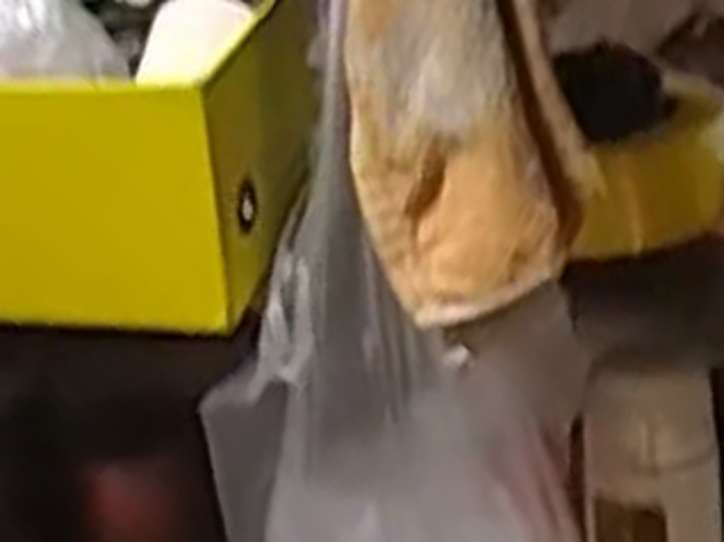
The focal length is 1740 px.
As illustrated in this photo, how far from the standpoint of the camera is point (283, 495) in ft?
2.69

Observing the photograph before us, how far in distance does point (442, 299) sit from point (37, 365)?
0.48m

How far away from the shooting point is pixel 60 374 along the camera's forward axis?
1126mm

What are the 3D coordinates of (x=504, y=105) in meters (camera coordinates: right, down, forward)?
(0.057, -0.066, 0.691)

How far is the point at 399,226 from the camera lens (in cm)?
71.2

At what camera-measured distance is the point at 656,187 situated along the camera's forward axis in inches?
31.33

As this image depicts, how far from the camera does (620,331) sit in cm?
102.5

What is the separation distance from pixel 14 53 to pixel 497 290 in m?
0.30

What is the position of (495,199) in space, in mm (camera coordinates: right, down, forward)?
(53, -29, 694)

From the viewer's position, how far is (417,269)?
0.72m

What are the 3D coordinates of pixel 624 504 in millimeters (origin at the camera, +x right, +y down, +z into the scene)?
(143, 127, 940)

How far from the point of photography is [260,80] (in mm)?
794

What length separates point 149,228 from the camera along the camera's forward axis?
1052 millimetres

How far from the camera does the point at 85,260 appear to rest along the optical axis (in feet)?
3.43
